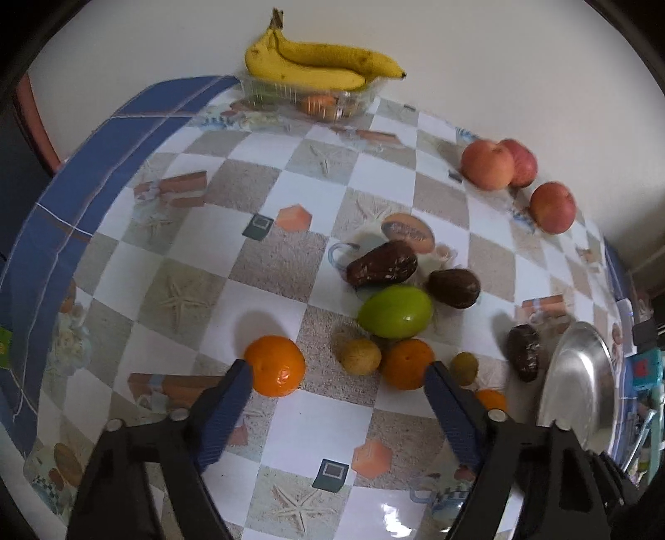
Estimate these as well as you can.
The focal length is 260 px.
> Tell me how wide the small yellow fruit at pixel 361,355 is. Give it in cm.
2.6
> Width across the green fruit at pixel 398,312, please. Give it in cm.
3.7
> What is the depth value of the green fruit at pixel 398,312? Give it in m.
0.164
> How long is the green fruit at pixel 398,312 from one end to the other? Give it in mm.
52
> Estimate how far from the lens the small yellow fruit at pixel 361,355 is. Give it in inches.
6.3
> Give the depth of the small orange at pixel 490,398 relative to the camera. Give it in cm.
15.5
